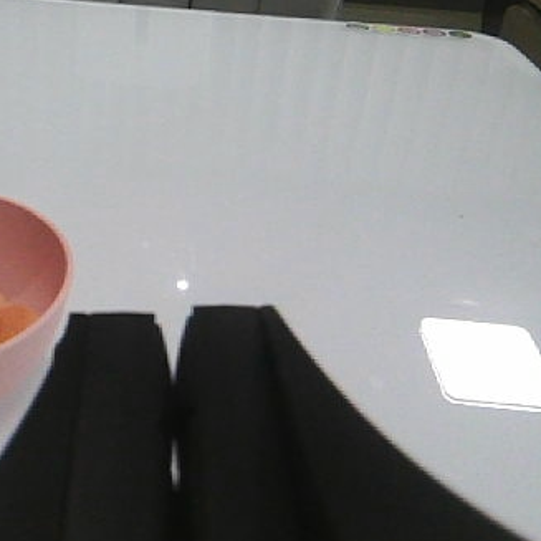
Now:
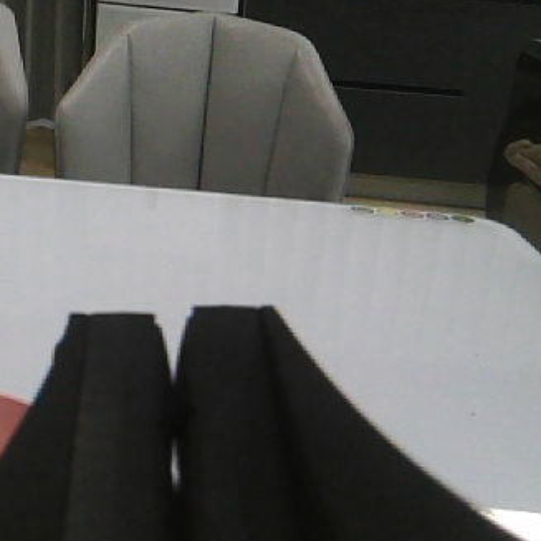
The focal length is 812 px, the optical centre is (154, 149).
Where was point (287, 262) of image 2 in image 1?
[278, 77]
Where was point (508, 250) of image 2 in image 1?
[504, 64]
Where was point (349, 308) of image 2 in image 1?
[341, 120]
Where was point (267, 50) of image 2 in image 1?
out of view
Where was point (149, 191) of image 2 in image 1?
[138, 8]
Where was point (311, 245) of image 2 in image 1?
[304, 60]
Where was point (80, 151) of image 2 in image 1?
out of view
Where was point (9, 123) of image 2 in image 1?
out of view
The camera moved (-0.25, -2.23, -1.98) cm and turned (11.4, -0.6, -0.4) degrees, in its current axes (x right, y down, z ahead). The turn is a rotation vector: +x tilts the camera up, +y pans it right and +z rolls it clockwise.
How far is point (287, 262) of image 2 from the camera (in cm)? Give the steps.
Match in image 1: (278, 77)
Lens distortion: small
Without the rotation = (278, 77) rotated by (-11.4, 0.6, 0.4) degrees = (287, 240)
Parallax in y = 240 - 262 = -22 px
Pixels from centre = 240 - 149 = 91 px
Depth = (focal length · move down - pixels from centre · move ahead) / parallax = (812 · (-2.23) - 91 · (-1.98)) / (-22) = (-1810.76 - (-180.18)) / (-22) = -1630.58 / (-22) = 74.1 cm
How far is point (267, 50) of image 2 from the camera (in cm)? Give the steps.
Match in image 1: out of view, so can't triangulate
Depth by eye ≈ 130.9 cm
